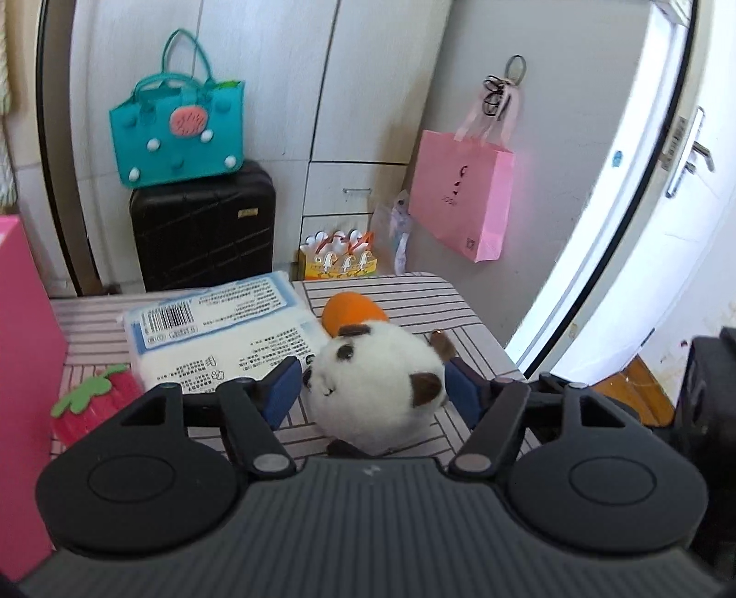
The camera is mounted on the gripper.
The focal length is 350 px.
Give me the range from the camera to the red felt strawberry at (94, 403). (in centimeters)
12.4
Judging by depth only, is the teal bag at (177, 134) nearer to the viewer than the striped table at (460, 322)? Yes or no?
No.
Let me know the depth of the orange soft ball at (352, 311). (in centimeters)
23.3
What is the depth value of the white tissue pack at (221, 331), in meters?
0.206
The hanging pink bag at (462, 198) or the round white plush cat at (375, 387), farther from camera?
hanging pink bag
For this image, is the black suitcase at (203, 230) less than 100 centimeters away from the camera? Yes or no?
Yes.
